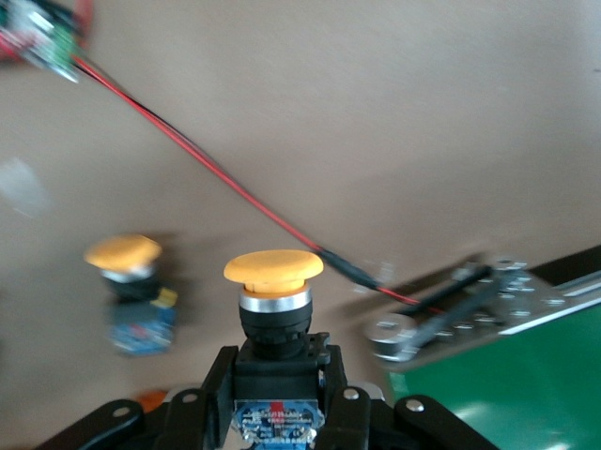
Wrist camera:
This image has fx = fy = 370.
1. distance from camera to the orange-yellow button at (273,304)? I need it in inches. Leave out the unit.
5.2
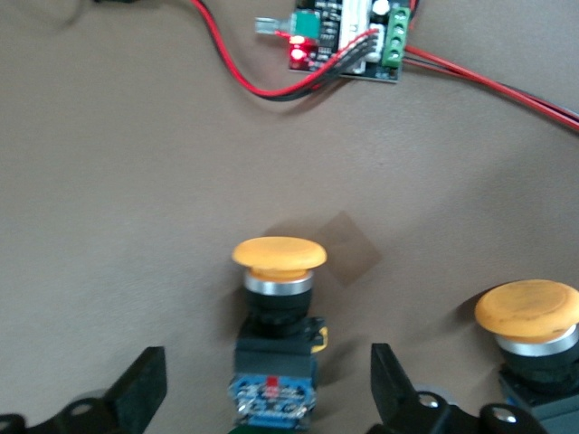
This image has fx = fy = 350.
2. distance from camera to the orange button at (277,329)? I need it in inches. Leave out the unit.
5.8
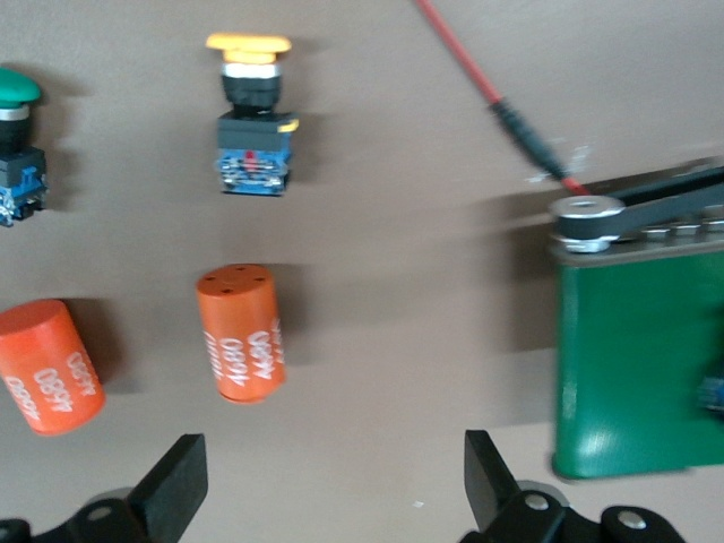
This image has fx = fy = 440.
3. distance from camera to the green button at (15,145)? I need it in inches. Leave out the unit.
9.2
